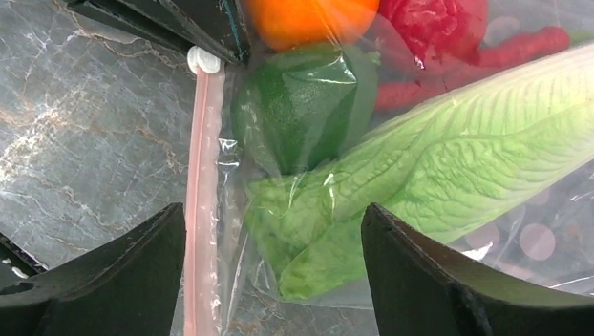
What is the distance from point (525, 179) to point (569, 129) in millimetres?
45

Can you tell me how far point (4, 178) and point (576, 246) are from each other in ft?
1.346

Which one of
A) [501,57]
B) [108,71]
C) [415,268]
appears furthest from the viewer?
[501,57]

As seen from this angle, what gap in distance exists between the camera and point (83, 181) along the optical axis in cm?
22.8

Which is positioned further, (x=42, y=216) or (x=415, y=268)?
(x=42, y=216)

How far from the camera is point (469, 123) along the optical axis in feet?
0.742

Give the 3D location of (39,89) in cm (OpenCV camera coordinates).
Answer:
(-14.4, -4.4, 22.3)

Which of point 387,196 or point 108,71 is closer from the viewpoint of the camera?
point 387,196

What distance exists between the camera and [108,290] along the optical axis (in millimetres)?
79

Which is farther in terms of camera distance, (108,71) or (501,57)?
(501,57)

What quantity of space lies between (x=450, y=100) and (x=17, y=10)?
0.804 ft

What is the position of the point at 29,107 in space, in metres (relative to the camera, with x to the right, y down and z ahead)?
(-0.149, -0.034, 0.221)

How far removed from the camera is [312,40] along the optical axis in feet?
0.691

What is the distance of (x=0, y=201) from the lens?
8.41 inches

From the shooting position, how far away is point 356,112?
202 mm

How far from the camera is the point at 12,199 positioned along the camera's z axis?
0.216 m

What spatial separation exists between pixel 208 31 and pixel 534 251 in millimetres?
294

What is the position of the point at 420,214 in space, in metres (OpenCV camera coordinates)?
(0.062, 0.023, 0.211)

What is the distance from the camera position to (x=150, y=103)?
24.2cm

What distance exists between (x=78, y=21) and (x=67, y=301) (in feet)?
0.716

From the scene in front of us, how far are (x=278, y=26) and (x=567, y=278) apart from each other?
306 mm

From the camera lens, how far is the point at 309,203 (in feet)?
0.653

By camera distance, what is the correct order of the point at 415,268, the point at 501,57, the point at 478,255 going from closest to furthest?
1. the point at 415,268
2. the point at 501,57
3. the point at 478,255
